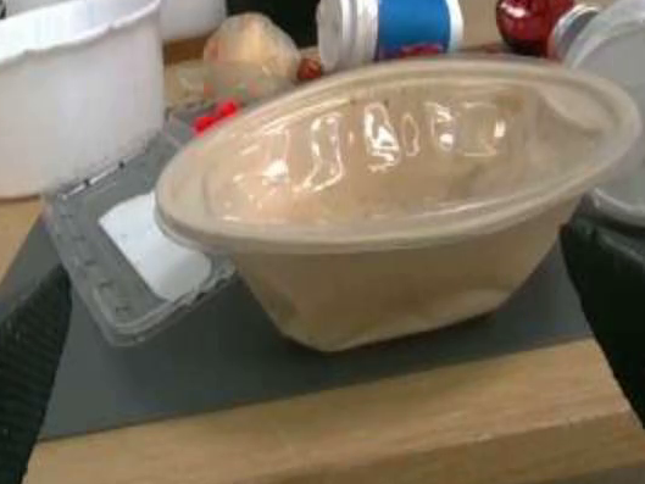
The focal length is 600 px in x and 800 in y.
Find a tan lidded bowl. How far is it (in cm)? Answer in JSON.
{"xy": [396, 194], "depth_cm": 32.6}
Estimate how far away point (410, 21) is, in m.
0.532
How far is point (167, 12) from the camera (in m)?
0.785
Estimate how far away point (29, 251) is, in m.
0.421
